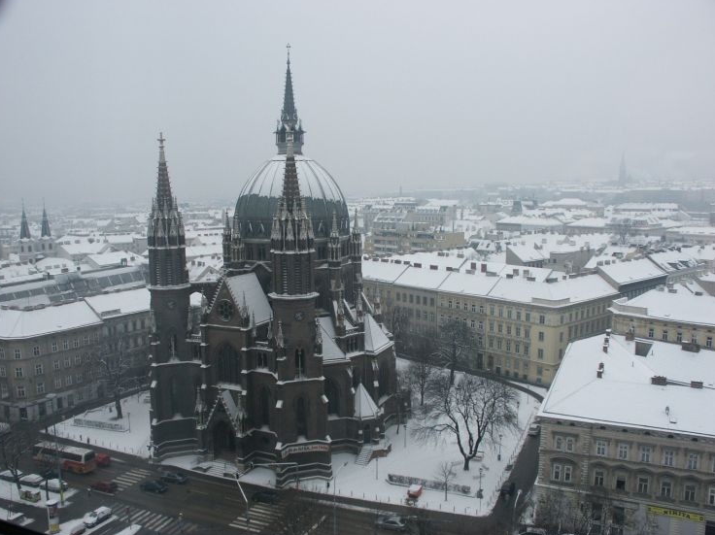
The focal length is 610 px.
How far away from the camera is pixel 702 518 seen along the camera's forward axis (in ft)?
135

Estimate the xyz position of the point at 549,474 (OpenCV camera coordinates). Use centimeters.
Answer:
(1397, 1507, 4468)

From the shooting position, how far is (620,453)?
43079 millimetres

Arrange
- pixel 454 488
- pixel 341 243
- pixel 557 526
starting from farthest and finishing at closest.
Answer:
pixel 341 243
pixel 454 488
pixel 557 526

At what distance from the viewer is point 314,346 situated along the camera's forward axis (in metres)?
52.1

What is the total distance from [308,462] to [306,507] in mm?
7566

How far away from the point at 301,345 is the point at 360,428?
1089 cm

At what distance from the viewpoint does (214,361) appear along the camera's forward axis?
181ft

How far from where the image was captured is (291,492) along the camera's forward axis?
4968cm

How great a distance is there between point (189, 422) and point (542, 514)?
32.7m

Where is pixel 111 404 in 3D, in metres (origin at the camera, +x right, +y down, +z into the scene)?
(-28.54, 15.87, 70.85)

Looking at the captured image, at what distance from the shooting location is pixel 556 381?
5017 cm

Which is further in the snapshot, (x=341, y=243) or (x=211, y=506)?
(x=341, y=243)

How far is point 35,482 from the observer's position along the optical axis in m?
50.3

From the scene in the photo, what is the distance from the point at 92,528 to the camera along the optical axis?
4386cm

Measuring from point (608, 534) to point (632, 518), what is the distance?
3812 millimetres

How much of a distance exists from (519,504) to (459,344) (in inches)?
1297

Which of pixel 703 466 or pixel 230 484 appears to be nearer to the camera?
pixel 703 466

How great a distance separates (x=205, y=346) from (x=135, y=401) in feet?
72.8

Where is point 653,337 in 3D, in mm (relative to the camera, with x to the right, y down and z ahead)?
(34327, 8120, 71286)

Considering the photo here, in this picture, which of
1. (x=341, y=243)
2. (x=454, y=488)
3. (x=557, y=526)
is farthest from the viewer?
(x=341, y=243)

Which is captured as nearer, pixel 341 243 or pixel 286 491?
pixel 286 491

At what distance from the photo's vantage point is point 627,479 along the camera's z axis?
141 feet
